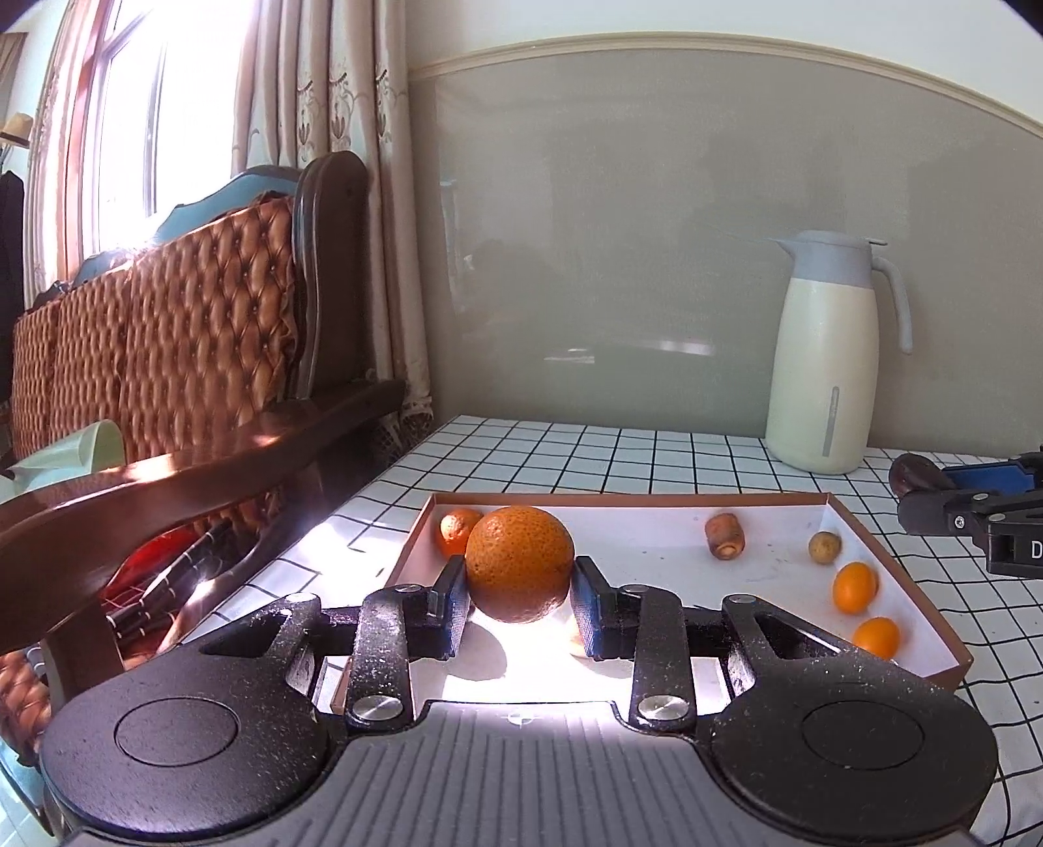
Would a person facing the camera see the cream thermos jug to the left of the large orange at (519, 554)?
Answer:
yes
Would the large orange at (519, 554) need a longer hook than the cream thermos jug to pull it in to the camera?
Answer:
no
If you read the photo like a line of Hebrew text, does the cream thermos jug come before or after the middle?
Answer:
before
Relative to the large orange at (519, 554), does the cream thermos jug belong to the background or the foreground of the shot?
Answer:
the background
